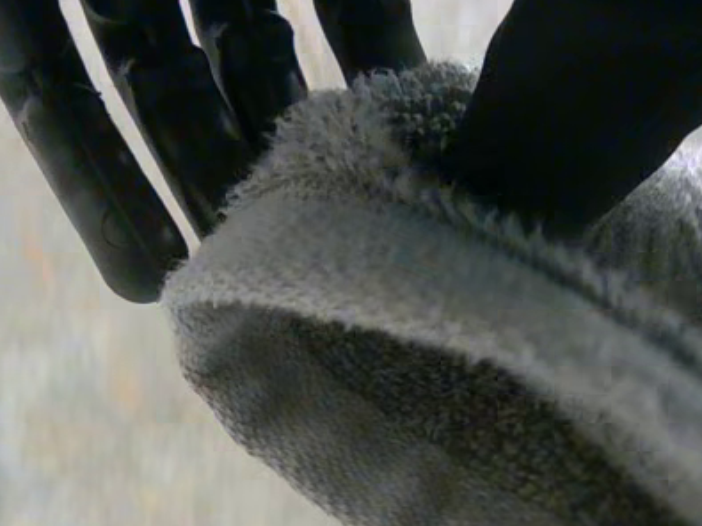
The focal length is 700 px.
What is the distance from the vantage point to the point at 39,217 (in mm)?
706

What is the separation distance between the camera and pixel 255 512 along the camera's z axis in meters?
0.691

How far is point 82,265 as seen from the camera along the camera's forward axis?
0.705 metres

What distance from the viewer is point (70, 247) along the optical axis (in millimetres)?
706

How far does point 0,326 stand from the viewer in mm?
683

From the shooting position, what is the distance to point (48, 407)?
2.221 ft
